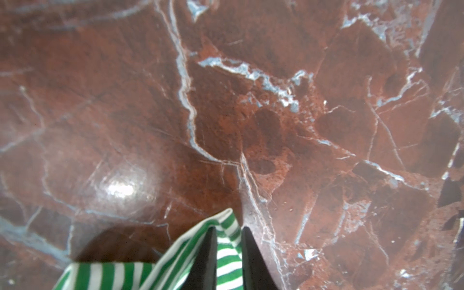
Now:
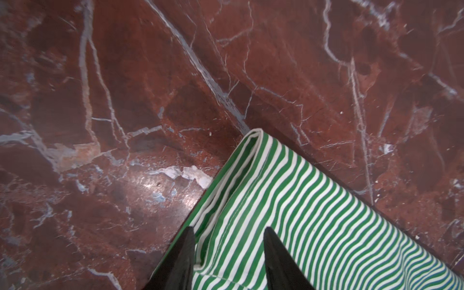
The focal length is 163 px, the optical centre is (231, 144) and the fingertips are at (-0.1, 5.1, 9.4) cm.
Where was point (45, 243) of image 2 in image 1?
out of view
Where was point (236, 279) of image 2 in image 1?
out of view
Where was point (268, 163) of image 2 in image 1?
out of view
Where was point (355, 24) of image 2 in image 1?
[241, 106]
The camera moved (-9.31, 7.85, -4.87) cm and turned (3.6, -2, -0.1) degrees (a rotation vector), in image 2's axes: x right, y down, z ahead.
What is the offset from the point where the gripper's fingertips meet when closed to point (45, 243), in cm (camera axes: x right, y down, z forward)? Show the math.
In image 1: out of view, so can't triangulate
Depth by eye ≈ 12.8 cm
Right of the camera ≈ -14.7 cm
Down from the camera ≈ 7.3 cm
From the fingertips = (right, down, depth) - fingertips = (-14.7, 7.3, 12.8) - (-0.1, 5.1, 9.4) = (-14.6, 2.2, 3.4) cm
Between the fingers? no
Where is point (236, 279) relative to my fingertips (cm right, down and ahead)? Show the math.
In image 1: out of view, so can't triangulate
Depth by eye ≈ 14.3 cm
Right of the camera ≈ 0.4 cm
Down from the camera ≈ 11.1 cm
From the fingertips = (right, down, depth) - fingertips = (0.4, 11.1, 14.3) - (-0.1, 5.1, 9.4) = (0.5, 6.0, 4.9) cm
Between the fingers? no
